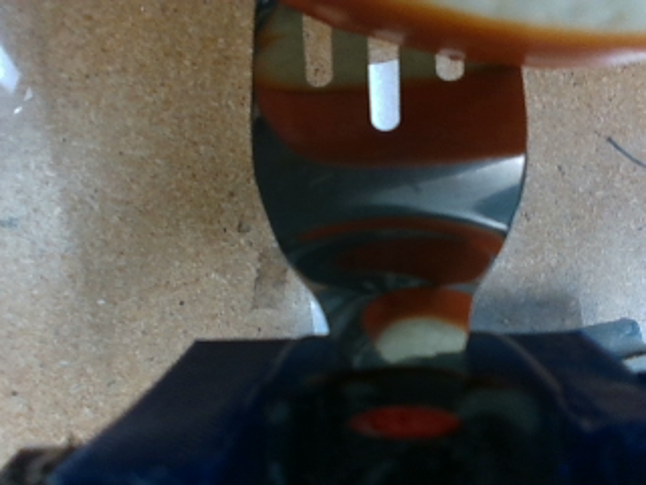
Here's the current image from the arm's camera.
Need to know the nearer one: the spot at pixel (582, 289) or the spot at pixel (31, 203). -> the spot at pixel (31, 203)
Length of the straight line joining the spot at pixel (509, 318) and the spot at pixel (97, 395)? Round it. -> 0.15 m
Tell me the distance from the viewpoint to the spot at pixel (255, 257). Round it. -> 0.22 m
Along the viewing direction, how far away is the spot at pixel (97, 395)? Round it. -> 0.22 m
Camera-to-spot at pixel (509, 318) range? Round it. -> 0.24 m
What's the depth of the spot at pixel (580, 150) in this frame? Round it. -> 0.23 m
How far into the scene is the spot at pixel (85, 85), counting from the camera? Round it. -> 0.20 m
